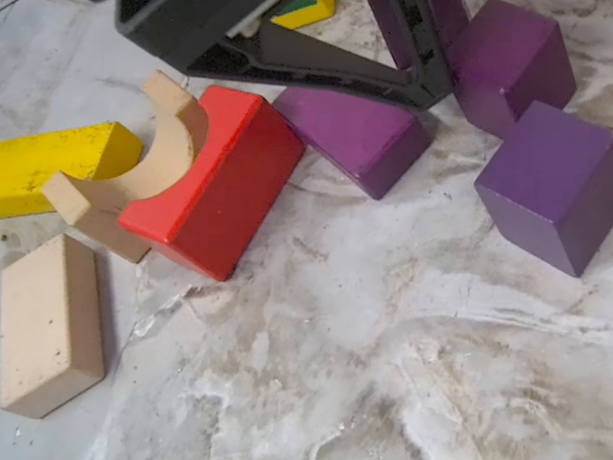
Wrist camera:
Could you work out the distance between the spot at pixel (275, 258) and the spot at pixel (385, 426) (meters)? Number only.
0.078
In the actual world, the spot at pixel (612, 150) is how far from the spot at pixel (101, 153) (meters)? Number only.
0.212
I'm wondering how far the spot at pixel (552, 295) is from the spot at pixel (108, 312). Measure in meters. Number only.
0.171
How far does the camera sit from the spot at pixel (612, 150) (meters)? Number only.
0.156
